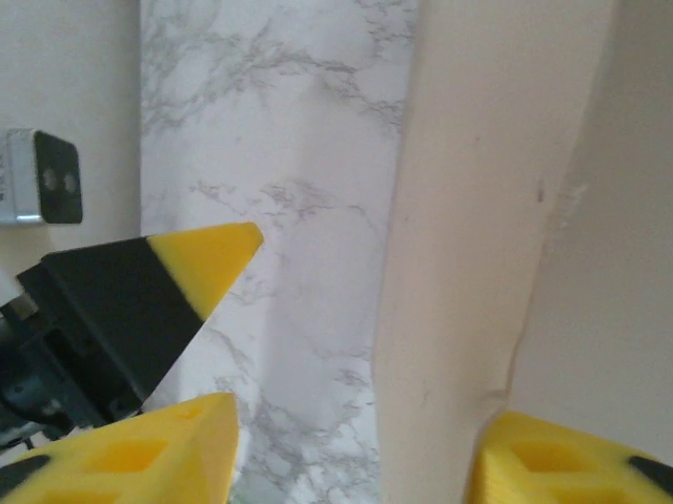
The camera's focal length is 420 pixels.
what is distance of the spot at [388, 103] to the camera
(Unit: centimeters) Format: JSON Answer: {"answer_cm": 30.5}
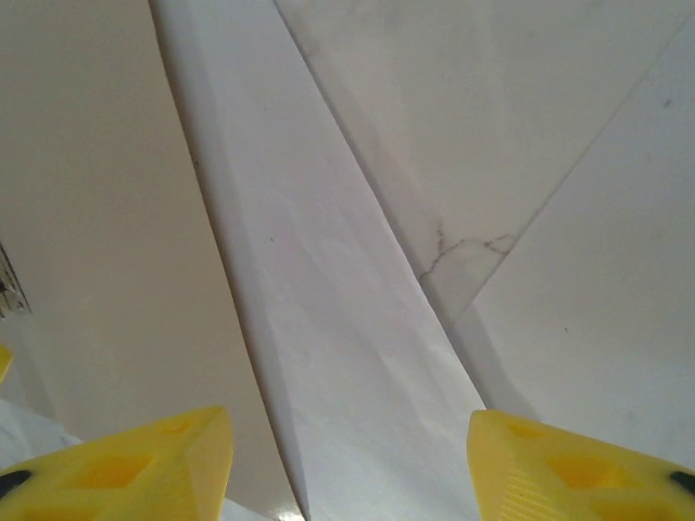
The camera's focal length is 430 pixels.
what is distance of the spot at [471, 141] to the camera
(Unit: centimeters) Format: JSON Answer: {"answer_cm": 10.0}
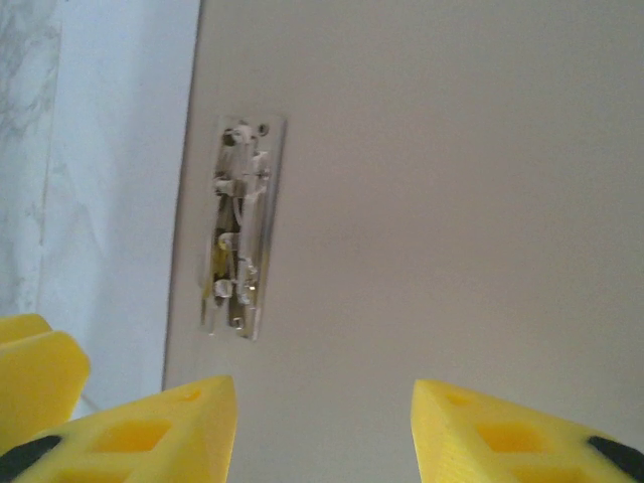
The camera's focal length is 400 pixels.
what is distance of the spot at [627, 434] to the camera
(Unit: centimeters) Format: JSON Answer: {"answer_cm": 9.7}
